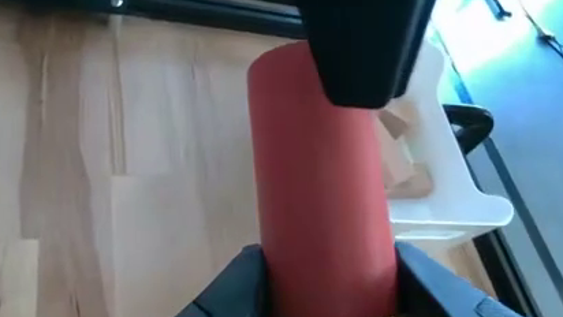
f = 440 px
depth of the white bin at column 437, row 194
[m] approximately 0.405 m
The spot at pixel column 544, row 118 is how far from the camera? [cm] approximately 237.7 cm
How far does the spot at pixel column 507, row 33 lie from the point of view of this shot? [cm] approximately 277.6 cm
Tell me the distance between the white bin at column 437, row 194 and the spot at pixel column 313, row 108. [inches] approximately 13.4 in
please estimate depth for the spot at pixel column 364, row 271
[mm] approximately 87 mm
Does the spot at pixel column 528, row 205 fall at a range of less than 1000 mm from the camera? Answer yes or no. no
